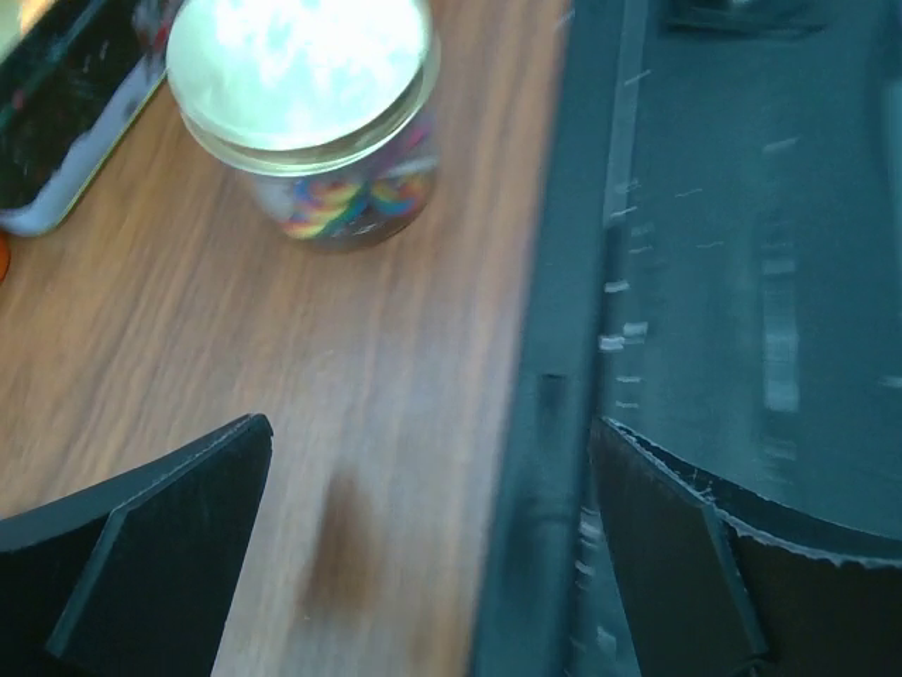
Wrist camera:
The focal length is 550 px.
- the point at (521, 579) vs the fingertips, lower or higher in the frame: lower
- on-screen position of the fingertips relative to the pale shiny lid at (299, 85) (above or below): below
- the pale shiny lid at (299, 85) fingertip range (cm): 11.3
